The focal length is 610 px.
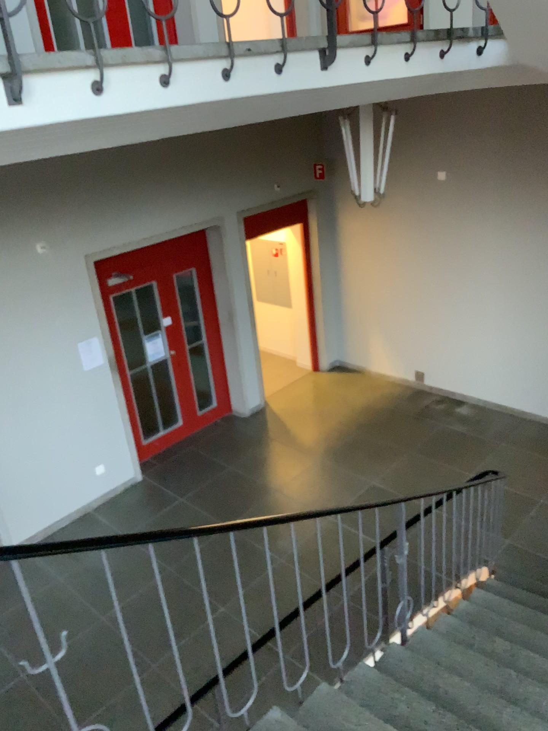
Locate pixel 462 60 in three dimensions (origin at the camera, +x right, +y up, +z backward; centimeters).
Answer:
(100, 158, -324)

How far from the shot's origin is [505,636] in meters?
3.51

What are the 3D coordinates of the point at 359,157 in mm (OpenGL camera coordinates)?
(680, 1567, -4785)

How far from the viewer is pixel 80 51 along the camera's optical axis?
1982 millimetres

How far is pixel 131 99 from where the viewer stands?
218cm

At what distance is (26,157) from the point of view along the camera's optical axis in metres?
2.19

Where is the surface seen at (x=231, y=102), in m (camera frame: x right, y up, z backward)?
(-0.17, 1.04, -2.51)

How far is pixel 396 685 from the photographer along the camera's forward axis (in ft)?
9.22

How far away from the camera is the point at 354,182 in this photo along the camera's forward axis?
4.93 metres

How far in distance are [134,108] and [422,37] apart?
173 centimetres

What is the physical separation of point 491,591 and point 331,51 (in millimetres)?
3498

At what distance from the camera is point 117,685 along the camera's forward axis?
13.4ft

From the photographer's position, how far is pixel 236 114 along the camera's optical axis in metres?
2.69

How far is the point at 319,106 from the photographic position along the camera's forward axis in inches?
119
